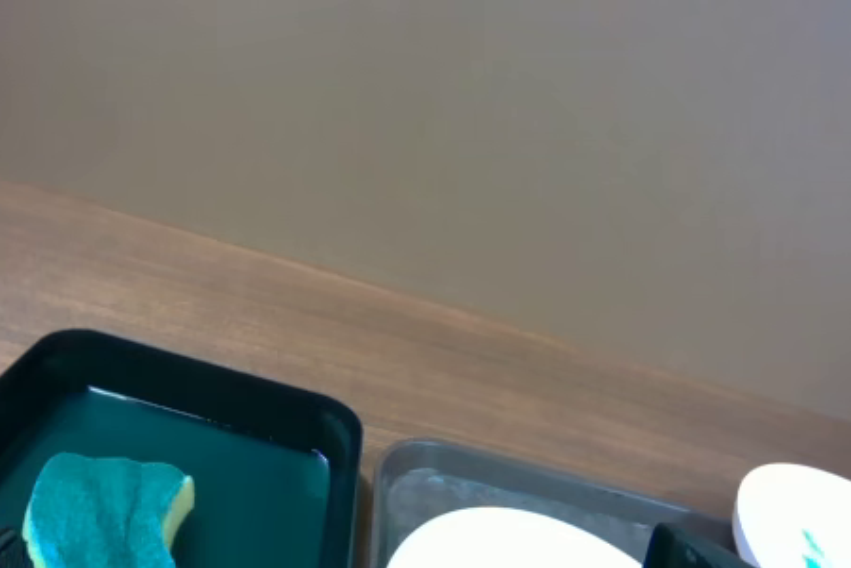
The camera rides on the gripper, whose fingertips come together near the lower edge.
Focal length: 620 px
Input: Gripper needs to go left or right to reach the sponge located at (112, 565)?
Output: left
Input: How far is the sponge located at (112, 565) displaced vertically from the end effector's aim, in the end effector frame?
Output: 11.1 centimetres down
Input: Along the line the hand is pointing, how far ahead of the fingertips does the sponge located at (112, 565) lie?
Output: roughly 10.4 centimetres
